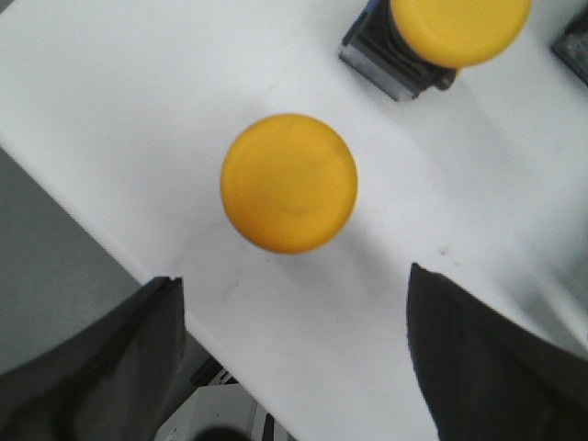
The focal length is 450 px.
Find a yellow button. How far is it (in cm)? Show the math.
Location: (288, 175)
Edge pixels: (288, 114), (288, 252)
Apparent size = 252 - 114 = 138 px
True size ≈ 3.8 cm
Depth = focal length * true size / apparent size = 450 * 3.8 / 138 = 12.4 cm
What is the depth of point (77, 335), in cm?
8.4
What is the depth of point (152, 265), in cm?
19.6
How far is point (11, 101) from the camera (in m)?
0.186
